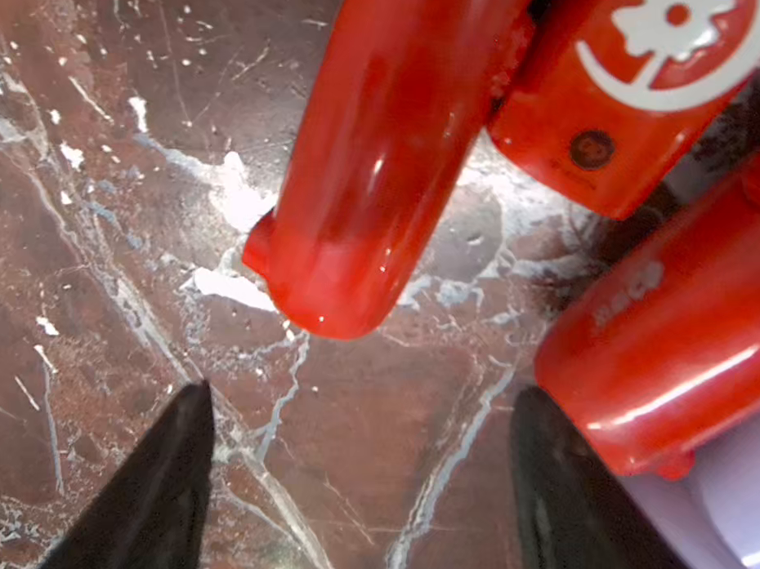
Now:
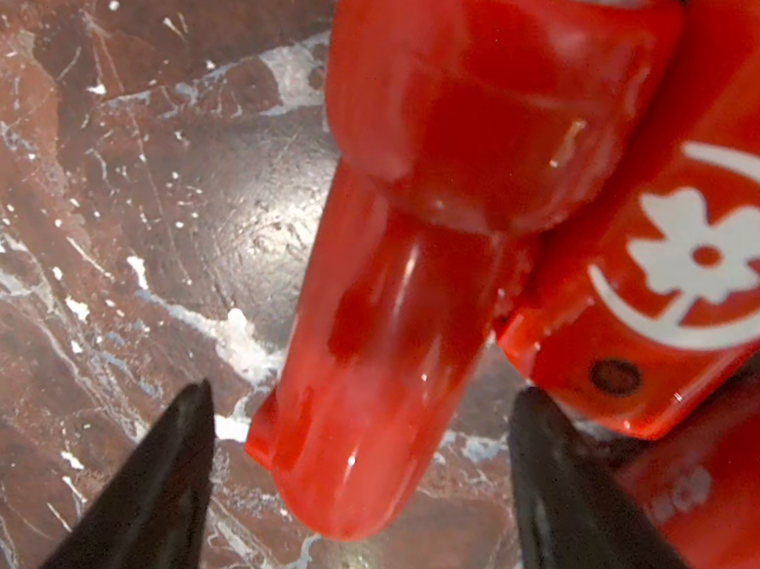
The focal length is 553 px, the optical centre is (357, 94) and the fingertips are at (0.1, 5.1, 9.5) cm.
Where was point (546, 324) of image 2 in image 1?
[534, 109]
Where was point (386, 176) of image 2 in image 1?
out of view
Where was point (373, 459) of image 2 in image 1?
[376, 236]
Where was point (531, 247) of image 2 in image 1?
[527, 27]
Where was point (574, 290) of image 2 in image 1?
[561, 70]
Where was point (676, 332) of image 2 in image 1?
[646, 95]
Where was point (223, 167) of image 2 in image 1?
[235, 1]
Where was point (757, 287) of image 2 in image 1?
[716, 42]
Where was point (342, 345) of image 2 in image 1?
[355, 117]
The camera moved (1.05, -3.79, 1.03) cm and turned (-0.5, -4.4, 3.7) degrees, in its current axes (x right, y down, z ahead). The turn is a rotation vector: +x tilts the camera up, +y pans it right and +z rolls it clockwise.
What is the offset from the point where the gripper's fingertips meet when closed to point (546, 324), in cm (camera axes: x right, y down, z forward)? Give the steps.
Match in image 1: (534, 109)
Lens distortion: small
Corrected for the turn = (534, 109) rotated by (0.5, 4.4, -3.7) degrees = (583, 91)
Shift in y = 91 − 324 = -233 px
Pixels from centre = 91 − 94 = -3 px
Depth = (focal length × move down − pixels from centre × move ahead) ÷ shift = (553 × (-3.79) − (-3) × 1.03) ÷ (-233) = (-2095.87 − (-3.09)) ÷ (-233) = -2092.78 ÷ (-233) = 9.0 cm
Right of the camera ≈ 3.1 cm
Down from the camera ≈ 3.5 cm
From the fingertips = (right, down, depth) − fingertips = (3.1, 3.5, 9.0) − (0.1, 5.1, 9.5) = (3.0, -1.6, -0.5) cm
Is that point where the fingertips would close? maybe
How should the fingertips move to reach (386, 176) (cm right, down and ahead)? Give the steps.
Match in image 1: out of view, so can't triangulate
Depth ≈ 7.6 cm
Right of the camera = (x − centre x) × depth ÷ focal length = (386 − 357) × 7.6 ÷ 553 = 0.4 cm
Down from the camera = (y − centre y) × depth ÷ focal length = (176 − 94) × 7.6 ÷ 553 = 1.1 cm
From the fingertips = (right, down, depth) − fingertips = (0.4, 1.1, 7.6) − (0.1, 5.1, 9.5) = (0.3, -4.0, -1.9) cm
Is that point where the fingertips would close? no
